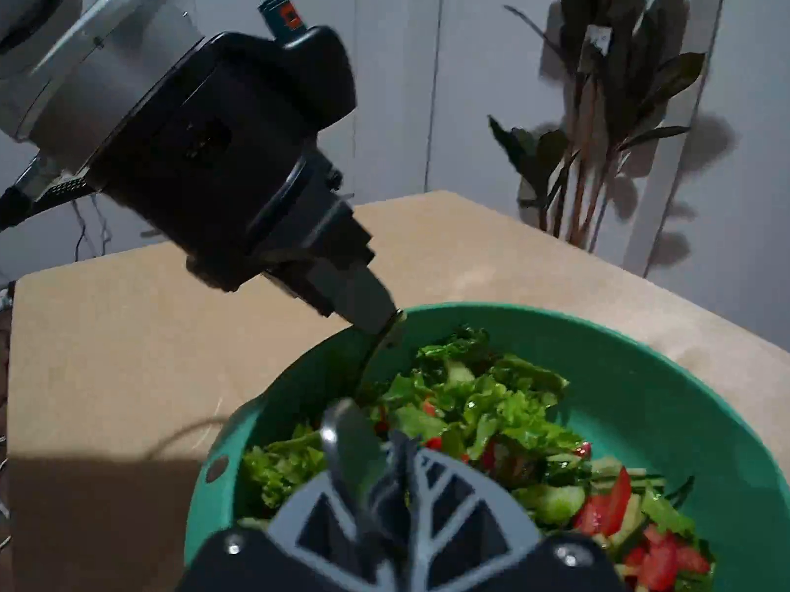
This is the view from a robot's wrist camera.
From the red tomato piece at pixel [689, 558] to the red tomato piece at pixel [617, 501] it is 4.1 centimetres.
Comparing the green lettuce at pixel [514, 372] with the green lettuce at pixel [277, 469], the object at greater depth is the green lettuce at pixel [514, 372].
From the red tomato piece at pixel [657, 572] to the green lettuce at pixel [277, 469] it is 16.6 centimetres.
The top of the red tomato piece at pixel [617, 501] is 5.6 centimetres above the table.
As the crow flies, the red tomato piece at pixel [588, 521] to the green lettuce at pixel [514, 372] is 9.5 centimetres.
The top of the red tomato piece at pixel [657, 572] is 4.8 centimetres above the table.
